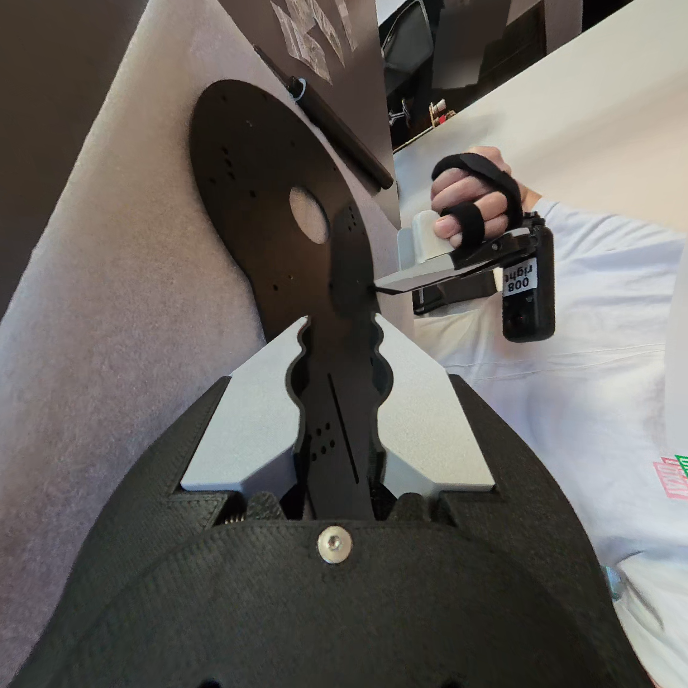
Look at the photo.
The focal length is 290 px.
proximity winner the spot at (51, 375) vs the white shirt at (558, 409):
The spot at (51, 375)
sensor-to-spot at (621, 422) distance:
27.1 cm
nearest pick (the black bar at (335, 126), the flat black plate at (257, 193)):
The flat black plate
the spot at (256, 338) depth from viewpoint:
13.8 cm
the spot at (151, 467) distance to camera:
6.7 cm
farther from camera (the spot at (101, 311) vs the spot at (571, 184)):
The spot at (571, 184)
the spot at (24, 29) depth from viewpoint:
9.3 cm
